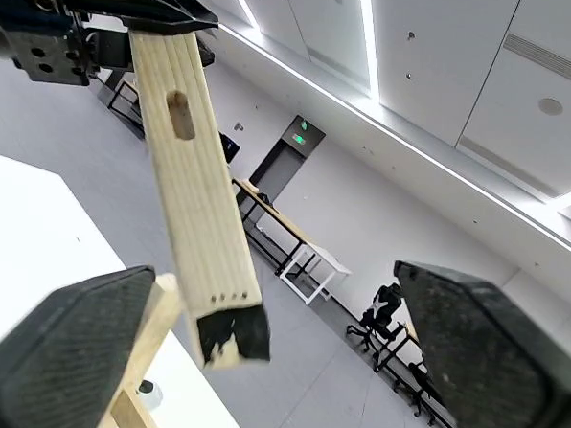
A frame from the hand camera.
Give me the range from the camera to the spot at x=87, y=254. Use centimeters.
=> about 54.6 centimeters
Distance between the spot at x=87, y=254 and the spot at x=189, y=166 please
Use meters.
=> about 0.515 meters
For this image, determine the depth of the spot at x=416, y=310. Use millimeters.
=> about 87 millimeters
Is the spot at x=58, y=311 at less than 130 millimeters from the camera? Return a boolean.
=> true
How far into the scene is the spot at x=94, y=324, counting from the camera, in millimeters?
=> about 61 millimeters
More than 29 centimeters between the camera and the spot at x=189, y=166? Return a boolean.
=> false
